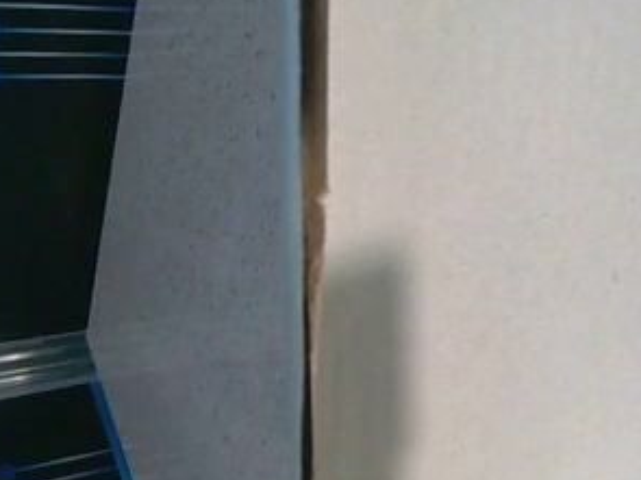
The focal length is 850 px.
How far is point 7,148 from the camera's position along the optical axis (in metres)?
0.63

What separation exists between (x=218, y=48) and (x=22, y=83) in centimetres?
21.8

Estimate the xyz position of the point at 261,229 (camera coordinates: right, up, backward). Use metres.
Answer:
(-0.029, 0.005, -0.419)

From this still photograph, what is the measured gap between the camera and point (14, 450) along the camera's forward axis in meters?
0.75

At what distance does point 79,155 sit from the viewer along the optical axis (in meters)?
0.66

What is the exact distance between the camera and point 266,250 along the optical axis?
0.42 metres

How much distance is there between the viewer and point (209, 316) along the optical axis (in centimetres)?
49.4

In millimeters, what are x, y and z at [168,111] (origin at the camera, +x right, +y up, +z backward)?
(-91, 76, -516)

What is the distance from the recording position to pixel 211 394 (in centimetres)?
50.5

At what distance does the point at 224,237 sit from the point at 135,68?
16.4 cm

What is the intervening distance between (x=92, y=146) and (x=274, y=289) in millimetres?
306

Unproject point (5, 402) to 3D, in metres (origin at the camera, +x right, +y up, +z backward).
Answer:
(-0.296, -0.153, -0.781)

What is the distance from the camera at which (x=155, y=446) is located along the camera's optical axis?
24.50 inches

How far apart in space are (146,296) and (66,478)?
0.25m

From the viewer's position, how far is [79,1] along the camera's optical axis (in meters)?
0.57

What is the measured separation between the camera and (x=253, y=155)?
42.0 cm
